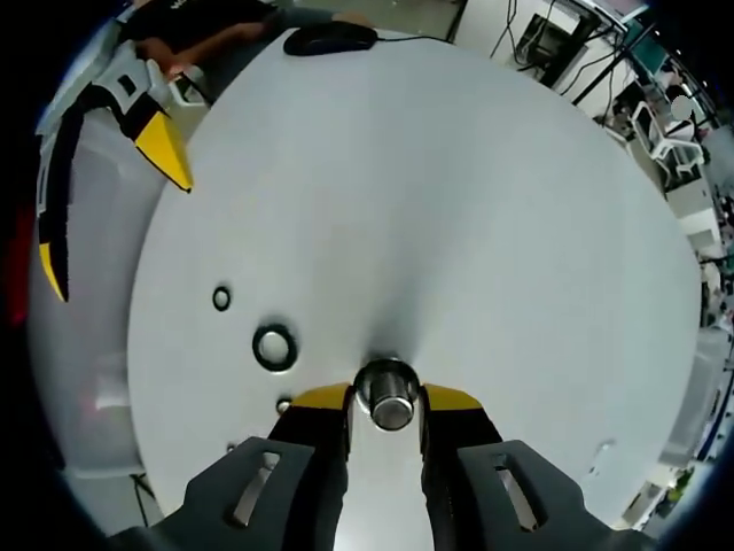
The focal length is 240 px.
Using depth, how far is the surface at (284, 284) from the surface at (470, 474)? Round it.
15 centimeters
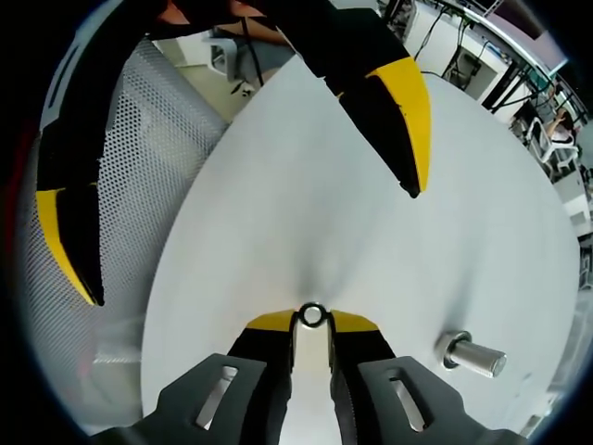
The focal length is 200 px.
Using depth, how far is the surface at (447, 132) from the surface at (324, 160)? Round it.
16 centimeters
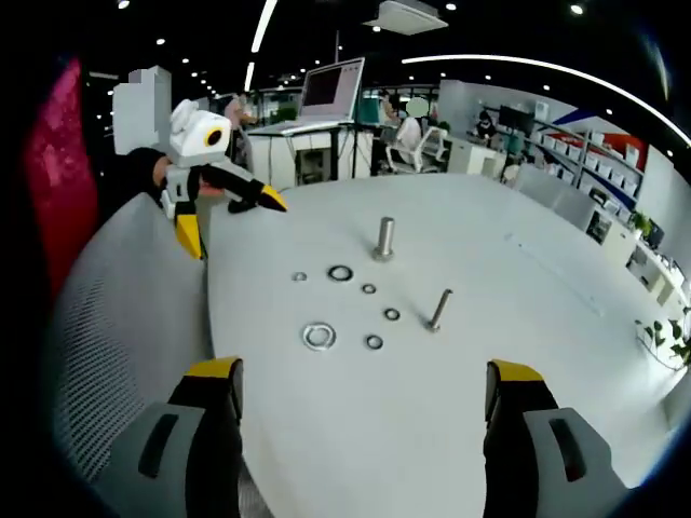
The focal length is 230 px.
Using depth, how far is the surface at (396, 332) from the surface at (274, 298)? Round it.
12 centimeters
